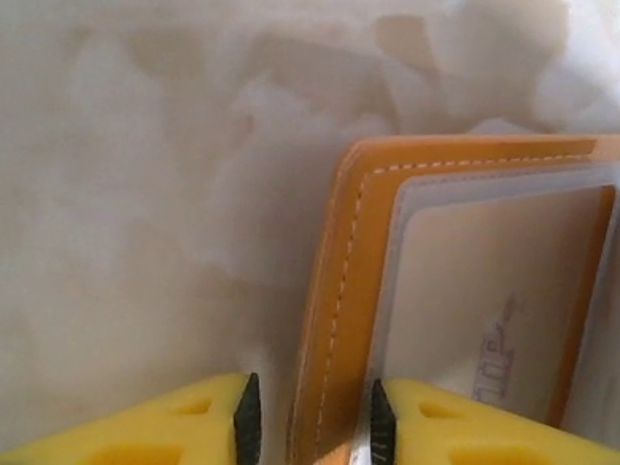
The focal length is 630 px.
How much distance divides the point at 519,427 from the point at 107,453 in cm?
4.8

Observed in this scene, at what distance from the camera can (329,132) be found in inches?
3.69

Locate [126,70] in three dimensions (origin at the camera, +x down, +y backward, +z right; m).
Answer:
(-0.020, -0.077, -0.023)

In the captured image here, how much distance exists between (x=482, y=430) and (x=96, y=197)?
0.06 m

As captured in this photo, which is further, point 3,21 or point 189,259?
point 189,259

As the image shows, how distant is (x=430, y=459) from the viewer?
69mm

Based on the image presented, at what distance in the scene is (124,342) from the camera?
0.302ft

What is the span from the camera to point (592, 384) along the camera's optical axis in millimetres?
136

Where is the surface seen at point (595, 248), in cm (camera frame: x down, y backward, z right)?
(0.3, -12.5, 5.7)

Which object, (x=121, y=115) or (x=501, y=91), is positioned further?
(x=501, y=91)

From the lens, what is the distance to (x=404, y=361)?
0.11 metres

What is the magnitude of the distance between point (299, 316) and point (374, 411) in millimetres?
21

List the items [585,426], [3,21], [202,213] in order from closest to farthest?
[3,21] < [202,213] < [585,426]

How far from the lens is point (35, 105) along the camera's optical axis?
2.91 inches

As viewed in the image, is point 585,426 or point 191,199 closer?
point 191,199

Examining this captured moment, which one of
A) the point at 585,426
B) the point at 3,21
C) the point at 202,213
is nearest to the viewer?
the point at 3,21

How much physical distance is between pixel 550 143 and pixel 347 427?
58mm

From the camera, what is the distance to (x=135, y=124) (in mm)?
80

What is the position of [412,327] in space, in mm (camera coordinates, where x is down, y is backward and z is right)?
(16, -105, 17)

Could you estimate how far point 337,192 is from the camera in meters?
0.09

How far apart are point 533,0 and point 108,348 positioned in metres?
0.09

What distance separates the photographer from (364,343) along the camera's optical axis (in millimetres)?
99

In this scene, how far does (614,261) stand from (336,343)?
0.07 meters
